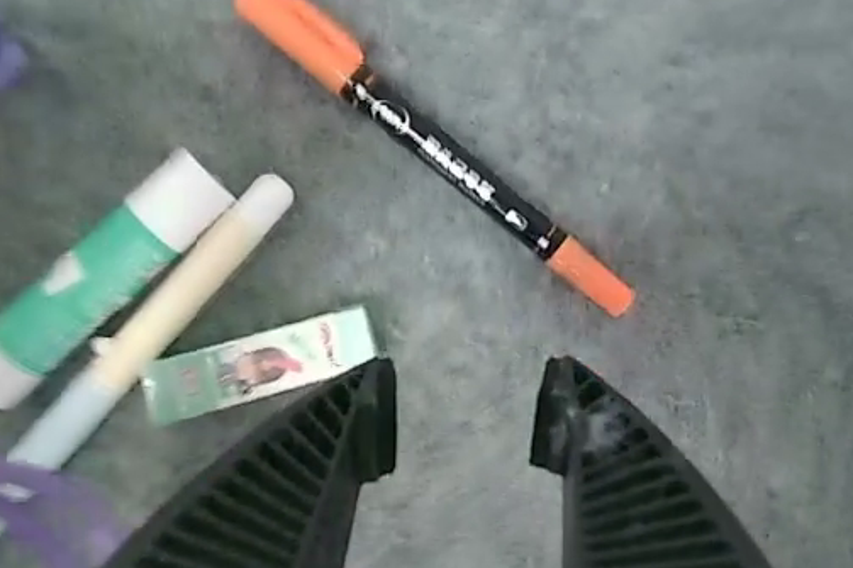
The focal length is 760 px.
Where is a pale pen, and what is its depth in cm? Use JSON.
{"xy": [155, 326], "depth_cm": 20.3}
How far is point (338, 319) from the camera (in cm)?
20.0
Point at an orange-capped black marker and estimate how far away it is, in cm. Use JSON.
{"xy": [433, 155], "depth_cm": 21.3}
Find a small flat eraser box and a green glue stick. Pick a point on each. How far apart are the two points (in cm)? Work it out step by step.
Small flat eraser box: at (256, 360), depth ≈ 19.6 cm
Green glue stick: at (94, 282), depth ≈ 19.5 cm
Difference in the image plane ≈ 4.6 cm
Depth difference = 19.6 − 19.5 = 0.1 cm
Straight-line distance = √(difference in the image plane² + depth difference²) = √(4.6² + 0.1²) = 4.6 cm
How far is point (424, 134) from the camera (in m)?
0.21
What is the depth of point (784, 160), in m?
0.23
